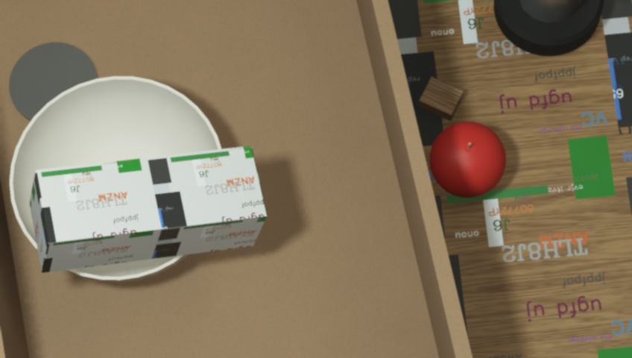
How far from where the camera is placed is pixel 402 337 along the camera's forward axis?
6.202 feet

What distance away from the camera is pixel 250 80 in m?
1.980

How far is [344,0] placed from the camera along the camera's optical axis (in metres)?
2.005

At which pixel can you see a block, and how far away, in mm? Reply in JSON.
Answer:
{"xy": [441, 98], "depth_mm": 1952}

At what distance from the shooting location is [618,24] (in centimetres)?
199.1

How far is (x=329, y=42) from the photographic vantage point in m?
1.990

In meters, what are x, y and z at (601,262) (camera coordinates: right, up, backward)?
(0.268, -0.078, -1.912)

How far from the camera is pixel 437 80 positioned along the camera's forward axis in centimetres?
195.9

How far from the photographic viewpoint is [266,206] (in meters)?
1.937

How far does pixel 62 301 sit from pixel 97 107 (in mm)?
187

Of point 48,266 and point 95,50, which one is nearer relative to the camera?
point 48,266

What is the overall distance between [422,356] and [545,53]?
32.3 cm

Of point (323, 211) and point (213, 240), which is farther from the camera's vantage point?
point (323, 211)

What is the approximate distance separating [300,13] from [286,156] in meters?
0.149

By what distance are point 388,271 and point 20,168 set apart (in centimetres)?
35.7

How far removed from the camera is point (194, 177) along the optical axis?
5.855 ft

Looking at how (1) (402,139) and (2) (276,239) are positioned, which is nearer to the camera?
(1) (402,139)

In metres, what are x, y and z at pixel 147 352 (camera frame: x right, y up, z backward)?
(-0.156, -0.161, -1.893)
